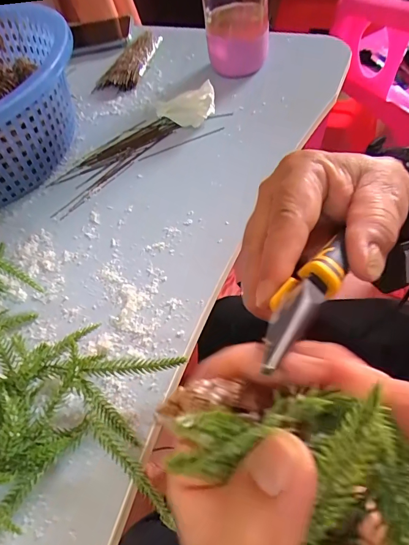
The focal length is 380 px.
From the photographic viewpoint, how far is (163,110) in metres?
0.416

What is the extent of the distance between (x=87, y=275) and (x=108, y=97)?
0.874ft

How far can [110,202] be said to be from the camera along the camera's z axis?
0.371m

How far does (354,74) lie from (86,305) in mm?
749

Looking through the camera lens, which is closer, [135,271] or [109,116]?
[135,271]

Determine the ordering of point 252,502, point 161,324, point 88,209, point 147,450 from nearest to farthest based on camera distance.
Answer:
1. point 252,502
2. point 147,450
3. point 161,324
4. point 88,209

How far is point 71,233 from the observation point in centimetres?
35.5

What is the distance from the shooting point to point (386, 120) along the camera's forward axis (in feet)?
2.901

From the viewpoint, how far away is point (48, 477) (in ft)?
0.765

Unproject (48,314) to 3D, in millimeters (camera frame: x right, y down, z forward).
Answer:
(-127, 34, 306)

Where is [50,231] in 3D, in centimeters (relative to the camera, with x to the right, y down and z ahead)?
(-14.7, -3.9, 35.9)

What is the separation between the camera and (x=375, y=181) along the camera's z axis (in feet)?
0.623

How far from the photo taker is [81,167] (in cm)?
40.3

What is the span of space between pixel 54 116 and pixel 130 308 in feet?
0.689

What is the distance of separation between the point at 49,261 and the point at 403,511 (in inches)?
12.23

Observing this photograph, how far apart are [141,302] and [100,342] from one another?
43mm

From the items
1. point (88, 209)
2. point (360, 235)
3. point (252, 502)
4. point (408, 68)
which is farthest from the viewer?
point (408, 68)

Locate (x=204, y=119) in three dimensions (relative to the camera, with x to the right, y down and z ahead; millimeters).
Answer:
(0, -167, 411)

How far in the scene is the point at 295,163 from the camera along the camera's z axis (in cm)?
19.3

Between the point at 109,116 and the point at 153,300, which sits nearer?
the point at 153,300

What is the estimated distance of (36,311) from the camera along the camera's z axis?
30.9 centimetres

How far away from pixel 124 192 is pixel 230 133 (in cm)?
13.2
